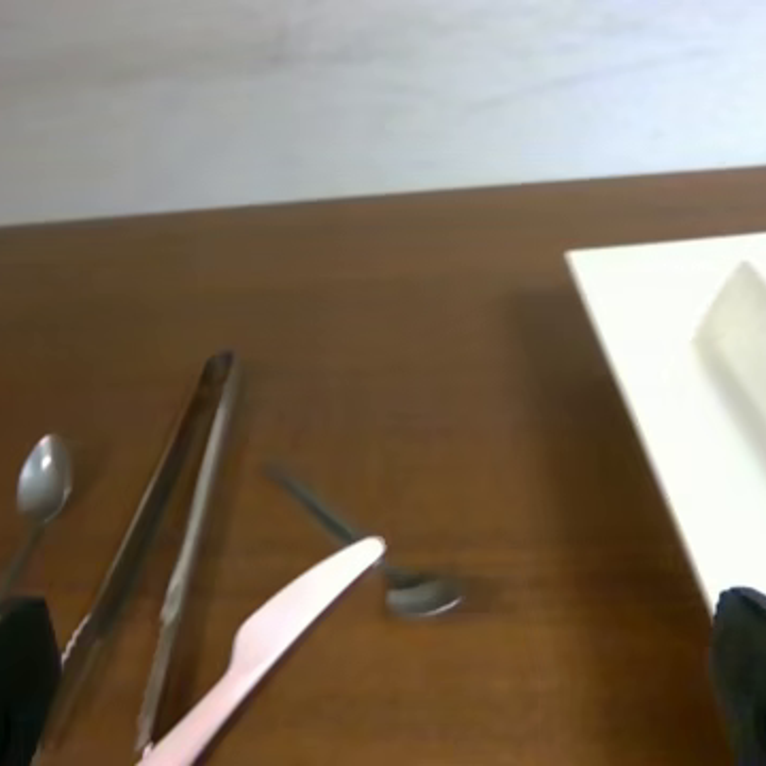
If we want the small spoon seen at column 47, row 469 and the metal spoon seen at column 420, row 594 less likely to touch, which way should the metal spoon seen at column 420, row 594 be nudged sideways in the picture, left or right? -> Right.
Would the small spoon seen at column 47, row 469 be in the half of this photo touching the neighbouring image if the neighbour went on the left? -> Yes.
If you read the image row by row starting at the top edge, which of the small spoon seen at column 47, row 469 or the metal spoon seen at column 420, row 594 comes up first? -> The small spoon.
